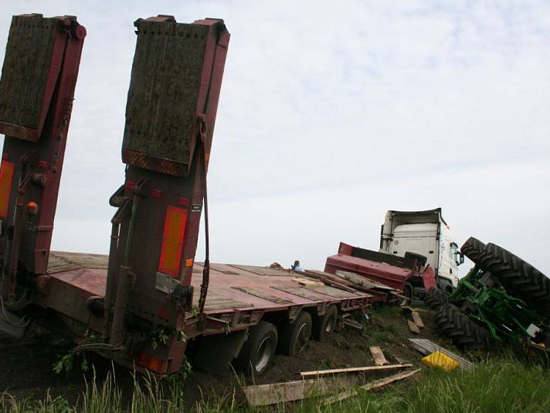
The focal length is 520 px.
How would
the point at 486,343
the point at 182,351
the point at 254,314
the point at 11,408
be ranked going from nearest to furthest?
the point at 11,408
the point at 182,351
the point at 254,314
the point at 486,343

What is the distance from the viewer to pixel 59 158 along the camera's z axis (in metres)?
5.53

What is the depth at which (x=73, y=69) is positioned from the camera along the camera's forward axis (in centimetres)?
559

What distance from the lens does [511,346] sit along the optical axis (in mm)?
10074

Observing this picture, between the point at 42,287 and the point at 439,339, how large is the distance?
27.7 ft

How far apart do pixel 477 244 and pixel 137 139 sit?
827 centimetres

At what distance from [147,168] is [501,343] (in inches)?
330

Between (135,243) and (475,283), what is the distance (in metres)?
9.11

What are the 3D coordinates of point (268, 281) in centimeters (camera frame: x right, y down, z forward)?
(-11, 128, 881)

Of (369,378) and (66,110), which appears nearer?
(66,110)

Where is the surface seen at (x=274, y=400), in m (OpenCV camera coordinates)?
(0.00, 2.00, 5.36)

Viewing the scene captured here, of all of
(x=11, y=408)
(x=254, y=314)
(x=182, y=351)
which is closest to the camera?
(x=11, y=408)

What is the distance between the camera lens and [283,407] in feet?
15.8

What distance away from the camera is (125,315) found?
4.85 metres

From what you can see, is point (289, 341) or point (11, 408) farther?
point (289, 341)

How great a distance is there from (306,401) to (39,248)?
3.20 meters

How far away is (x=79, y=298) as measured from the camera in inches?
205

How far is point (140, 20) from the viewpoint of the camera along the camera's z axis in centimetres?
505

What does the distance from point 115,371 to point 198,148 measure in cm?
277

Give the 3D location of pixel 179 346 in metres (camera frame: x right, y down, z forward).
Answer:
(-0.88, 1.29, 4.79)

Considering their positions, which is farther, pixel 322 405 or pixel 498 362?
pixel 498 362

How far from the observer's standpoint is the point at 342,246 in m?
15.1

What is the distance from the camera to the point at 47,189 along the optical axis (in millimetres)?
5511
